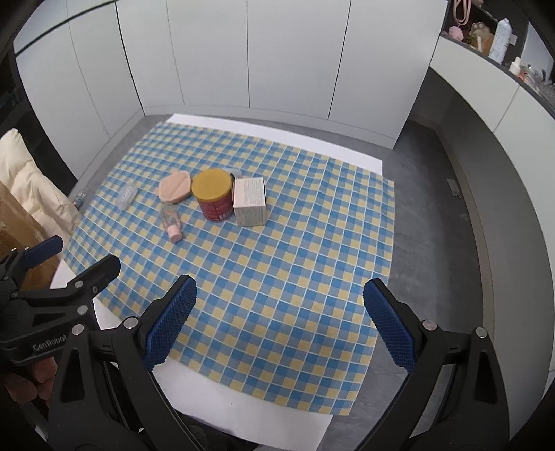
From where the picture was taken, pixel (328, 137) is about 1163 mm away.
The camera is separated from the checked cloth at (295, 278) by 279 mm.
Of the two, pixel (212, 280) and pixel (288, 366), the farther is pixel (212, 280).
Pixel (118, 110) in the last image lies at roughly 1013 mm from the camera.
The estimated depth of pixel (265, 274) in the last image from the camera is 280 mm.
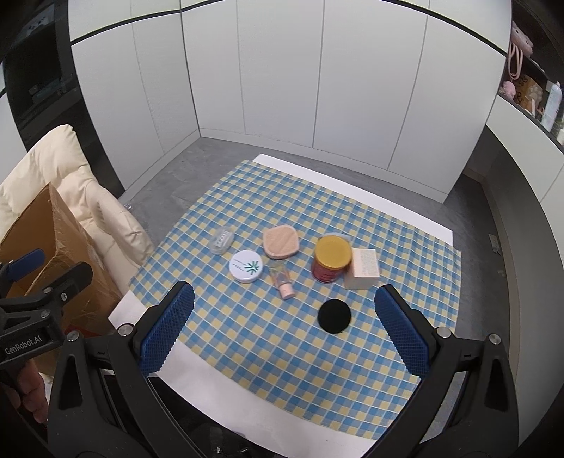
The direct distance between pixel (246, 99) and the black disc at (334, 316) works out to 1269 mm.
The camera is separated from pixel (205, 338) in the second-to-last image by 230 mm.
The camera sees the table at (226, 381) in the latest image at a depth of 241 mm.
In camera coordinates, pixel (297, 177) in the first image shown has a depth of 372 mm.
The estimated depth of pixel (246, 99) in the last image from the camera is 1156 mm.
